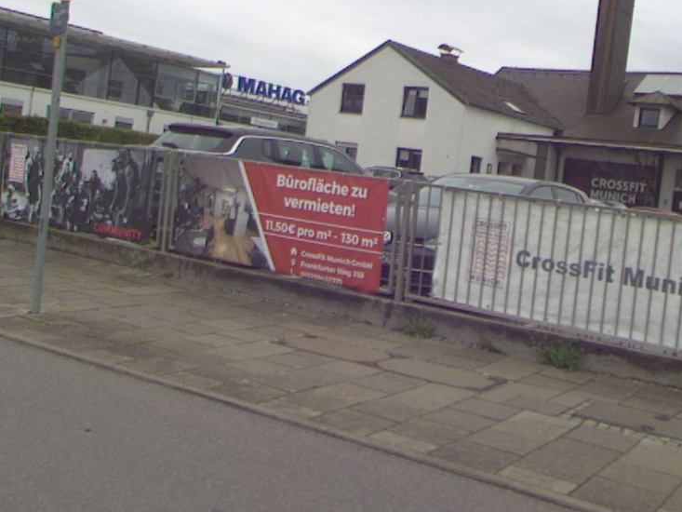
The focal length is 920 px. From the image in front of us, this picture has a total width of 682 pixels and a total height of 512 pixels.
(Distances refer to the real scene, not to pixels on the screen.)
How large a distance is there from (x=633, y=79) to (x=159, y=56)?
28.3m

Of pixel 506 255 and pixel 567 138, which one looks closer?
pixel 506 255

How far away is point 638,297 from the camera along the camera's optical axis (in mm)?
6748

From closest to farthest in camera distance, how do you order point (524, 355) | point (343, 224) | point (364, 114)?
point (524, 355), point (343, 224), point (364, 114)

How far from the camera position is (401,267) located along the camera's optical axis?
899 centimetres

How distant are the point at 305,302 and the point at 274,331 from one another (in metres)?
1.04

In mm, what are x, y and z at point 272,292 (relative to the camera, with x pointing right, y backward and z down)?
(-624, -8561, 318)

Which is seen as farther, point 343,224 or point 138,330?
point 343,224

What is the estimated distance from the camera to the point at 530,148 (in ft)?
148

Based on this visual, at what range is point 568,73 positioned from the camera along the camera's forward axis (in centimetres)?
5267

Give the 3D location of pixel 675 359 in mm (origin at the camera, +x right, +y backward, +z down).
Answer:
(2397, -6519, 715)

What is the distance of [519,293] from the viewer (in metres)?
7.34

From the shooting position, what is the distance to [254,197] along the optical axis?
28.8 feet

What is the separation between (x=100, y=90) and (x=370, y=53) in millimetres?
27157

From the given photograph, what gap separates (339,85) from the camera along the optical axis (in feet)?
147

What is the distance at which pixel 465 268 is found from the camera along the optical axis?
7580 millimetres

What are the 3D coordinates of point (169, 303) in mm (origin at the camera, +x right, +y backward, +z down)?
(-1501, -8269, 391)

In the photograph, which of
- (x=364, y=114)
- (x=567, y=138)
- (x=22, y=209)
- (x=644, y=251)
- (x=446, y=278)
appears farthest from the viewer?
(x=567, y=138)

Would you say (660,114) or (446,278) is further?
(660,114)

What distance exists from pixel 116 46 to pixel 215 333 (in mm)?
50130

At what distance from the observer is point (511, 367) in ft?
22.5

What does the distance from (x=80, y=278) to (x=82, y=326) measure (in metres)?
2.27

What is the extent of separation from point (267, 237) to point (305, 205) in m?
0.54
